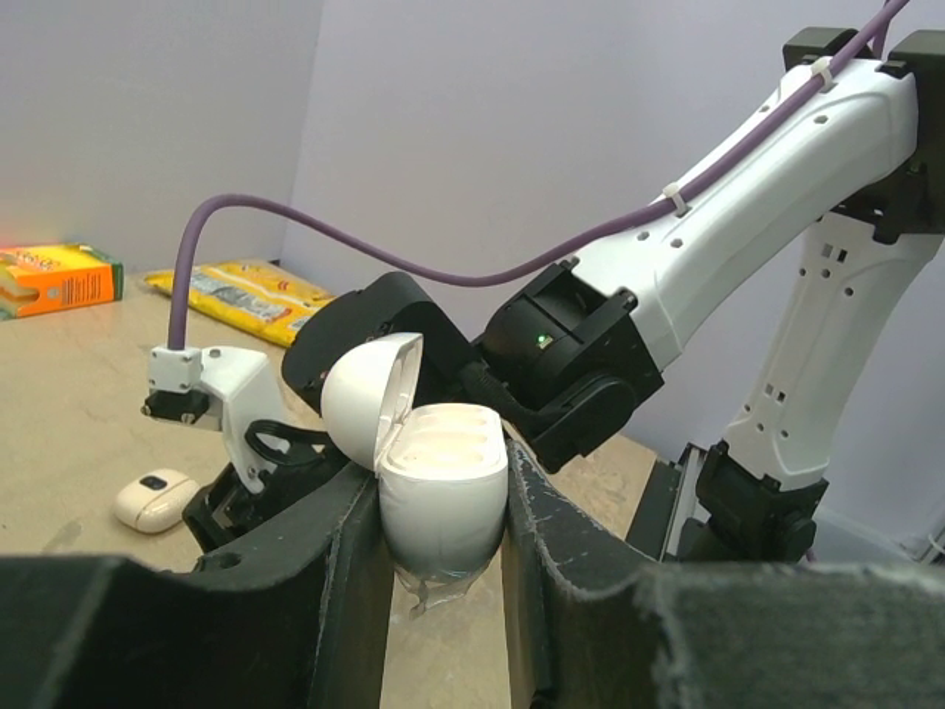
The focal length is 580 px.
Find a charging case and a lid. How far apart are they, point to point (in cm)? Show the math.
Charging case: at (437, 458), depth ≈ 10.9 cm
Lid: at (369, 390), depth ≈ 10.8 cm
Gap in the image plane ≈ 1.8 cm
Depth gap = 10.9 - 10.8 = 0.1 cm
Distance = √(gap in the image plane² + depth gap²) = √(1.8² + 0.1²) = 1.8 cm
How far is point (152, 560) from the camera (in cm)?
38.0
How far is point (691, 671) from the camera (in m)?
0.030
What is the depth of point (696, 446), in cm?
78.2
